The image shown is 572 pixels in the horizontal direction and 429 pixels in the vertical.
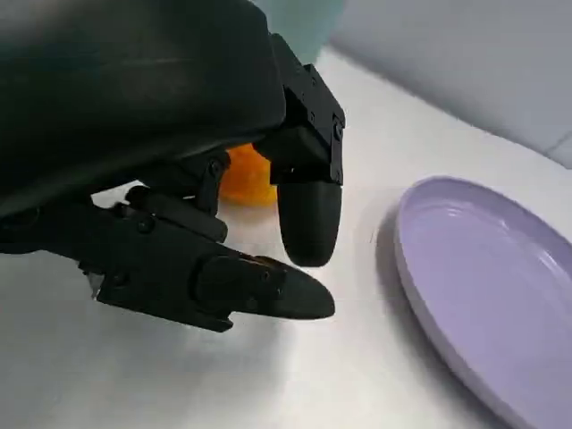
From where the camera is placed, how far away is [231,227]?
0.194m

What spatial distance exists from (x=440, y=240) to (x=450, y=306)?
0.051m

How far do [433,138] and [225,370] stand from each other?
30.3 cm

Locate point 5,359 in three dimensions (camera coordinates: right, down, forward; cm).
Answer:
(-10.0, 5.1, 12.2)

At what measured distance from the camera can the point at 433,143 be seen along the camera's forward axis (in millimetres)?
348

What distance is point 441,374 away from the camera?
187 mm

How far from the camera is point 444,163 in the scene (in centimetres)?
33.2

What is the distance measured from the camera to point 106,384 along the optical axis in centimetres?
12.9

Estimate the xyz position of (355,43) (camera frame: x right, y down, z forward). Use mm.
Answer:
(77, -208, 421)

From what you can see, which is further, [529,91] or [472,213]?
[529,91]

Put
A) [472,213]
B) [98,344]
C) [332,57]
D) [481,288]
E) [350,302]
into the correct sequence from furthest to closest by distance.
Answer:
1. [332,57]
2. [472,213]
3. [481,288]
4. [350,302]
5. [98,344]

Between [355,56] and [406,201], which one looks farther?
[355,56]

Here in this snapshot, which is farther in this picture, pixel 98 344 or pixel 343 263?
pixel 343 263

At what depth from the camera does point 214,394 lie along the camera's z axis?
140 millimetres

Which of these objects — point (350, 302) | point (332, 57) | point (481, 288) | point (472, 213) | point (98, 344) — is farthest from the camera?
point (332, 57)

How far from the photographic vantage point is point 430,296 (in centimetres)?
21.3

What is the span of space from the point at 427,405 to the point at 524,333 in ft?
0.332

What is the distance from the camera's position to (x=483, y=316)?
0.222 meters

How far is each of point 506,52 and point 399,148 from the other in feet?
0.684

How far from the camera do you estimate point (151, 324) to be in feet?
0.483

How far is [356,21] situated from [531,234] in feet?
0.978

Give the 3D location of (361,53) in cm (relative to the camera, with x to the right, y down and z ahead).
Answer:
(8.5, -19.7, 42.2)

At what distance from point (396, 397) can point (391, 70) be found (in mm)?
379
